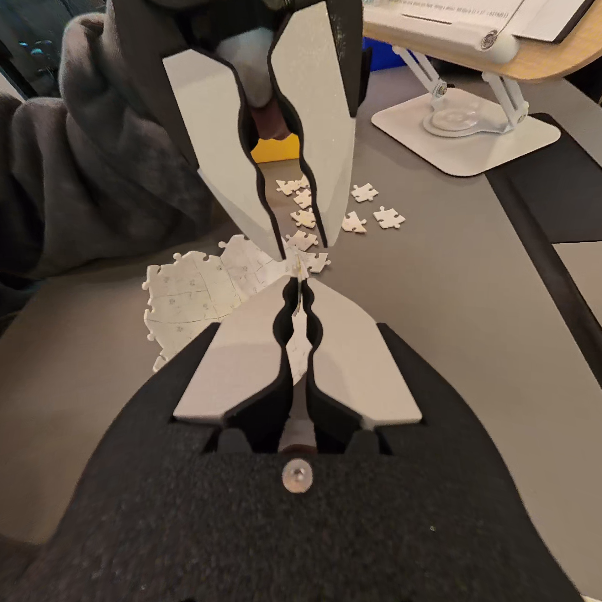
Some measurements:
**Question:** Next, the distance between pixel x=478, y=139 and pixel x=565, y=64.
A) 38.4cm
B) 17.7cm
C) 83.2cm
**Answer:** B

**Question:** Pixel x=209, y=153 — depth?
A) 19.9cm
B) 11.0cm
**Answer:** B

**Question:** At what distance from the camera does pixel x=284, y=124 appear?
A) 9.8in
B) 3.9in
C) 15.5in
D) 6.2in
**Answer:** D

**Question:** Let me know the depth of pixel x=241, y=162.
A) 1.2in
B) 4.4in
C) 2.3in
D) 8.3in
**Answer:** B

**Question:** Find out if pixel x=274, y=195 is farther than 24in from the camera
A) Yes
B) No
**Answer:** B

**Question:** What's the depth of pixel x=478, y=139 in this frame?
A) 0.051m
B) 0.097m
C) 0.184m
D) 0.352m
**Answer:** D

